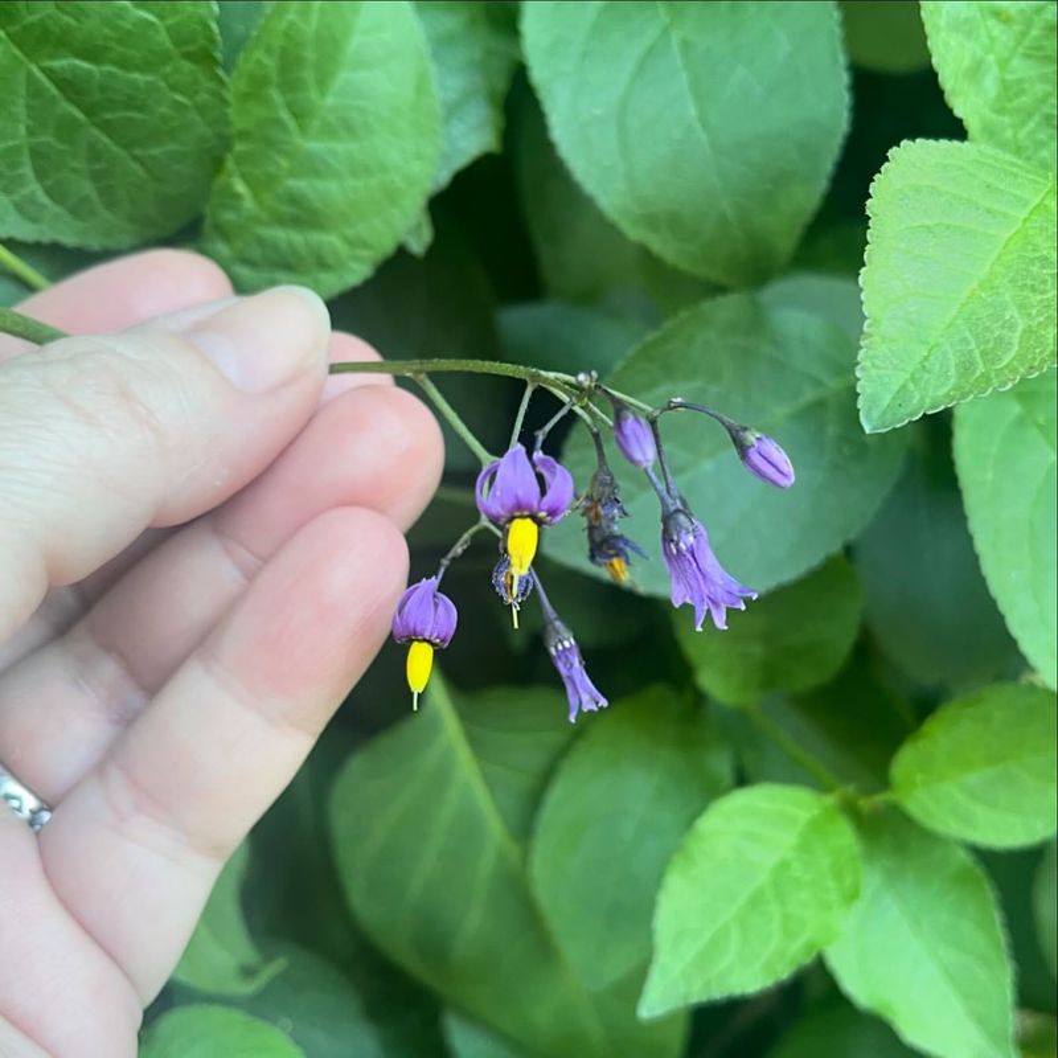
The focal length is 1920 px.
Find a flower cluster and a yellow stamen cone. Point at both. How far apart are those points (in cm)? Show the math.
Flower cluster: pixel (548, 499), depth ~ 21.6 cm
Yellow stamen cone: pixel (419, 668), depth ~ 22.5 cm
Offset in the image plane ~ 2.5 cm
Depth offset = 22.5 - 21.6 = 0.9 cm
Straight-line distance = sqrt(offset in the image plane**2 + depth offset**2) = sqrt(2.5**2 + 0.9**2) = 2.7 cm
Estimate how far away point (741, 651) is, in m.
0.294
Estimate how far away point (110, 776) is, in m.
0.261
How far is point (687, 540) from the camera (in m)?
0.218
